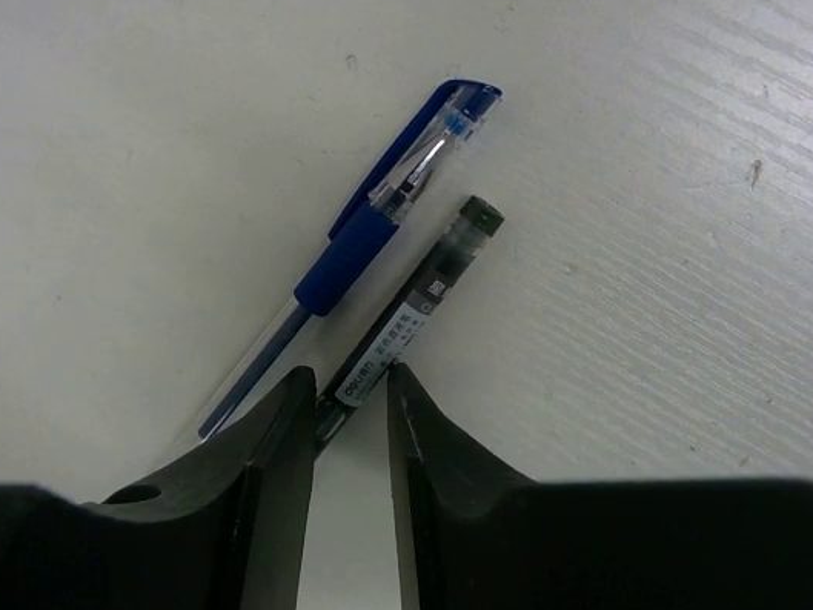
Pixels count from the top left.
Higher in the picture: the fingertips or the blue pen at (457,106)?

The blue pen at (457,106) is higher in the picture.

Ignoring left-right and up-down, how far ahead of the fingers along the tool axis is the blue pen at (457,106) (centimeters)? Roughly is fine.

4 centimeters more.

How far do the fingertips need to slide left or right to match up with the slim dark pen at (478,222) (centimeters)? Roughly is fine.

3 centimeters to the right, more or less.

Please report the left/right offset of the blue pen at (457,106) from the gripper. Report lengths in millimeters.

Probably 24 millimeters to the right.

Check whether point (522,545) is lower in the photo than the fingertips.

Yes.

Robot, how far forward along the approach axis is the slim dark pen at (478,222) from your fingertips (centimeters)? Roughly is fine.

2 centimeters or so.

